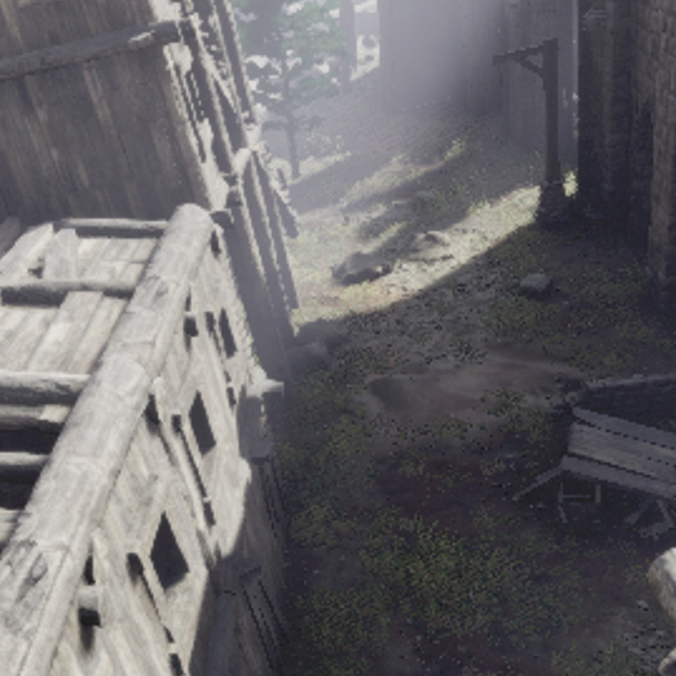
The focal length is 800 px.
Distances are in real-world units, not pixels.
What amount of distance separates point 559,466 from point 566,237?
33.7 feet

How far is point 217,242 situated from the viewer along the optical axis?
36.8 feet

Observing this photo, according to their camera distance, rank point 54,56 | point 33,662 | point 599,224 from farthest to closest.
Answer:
point 599,224, point 54,56, point 33,662

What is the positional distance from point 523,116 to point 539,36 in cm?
324

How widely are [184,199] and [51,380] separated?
633 cm

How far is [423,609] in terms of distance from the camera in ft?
37.5

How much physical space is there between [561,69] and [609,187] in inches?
255

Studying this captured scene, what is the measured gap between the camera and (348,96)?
138ft

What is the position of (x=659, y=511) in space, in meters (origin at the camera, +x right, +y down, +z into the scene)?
(4.77, 2.70, 12.90)

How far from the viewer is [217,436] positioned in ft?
31.1

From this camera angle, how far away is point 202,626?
7656 millimetres

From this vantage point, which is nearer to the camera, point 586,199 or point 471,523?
point 471,523

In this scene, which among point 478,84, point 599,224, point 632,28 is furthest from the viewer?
point 478,84

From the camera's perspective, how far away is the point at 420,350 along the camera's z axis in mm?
18923

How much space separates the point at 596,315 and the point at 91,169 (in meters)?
11.7

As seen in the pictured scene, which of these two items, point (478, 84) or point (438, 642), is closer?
point (438, 642)

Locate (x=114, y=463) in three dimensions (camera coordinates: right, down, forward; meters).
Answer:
(-1.75, 0.99, 6.02)

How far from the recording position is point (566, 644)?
10.9 meters

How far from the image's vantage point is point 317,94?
98.1ft

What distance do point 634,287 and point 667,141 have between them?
12.2 feet

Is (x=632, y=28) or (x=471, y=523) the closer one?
(x=471, y=523)

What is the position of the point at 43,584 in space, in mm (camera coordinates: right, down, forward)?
(-1801, 1509, 4588)

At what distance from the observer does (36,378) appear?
731 centimetres
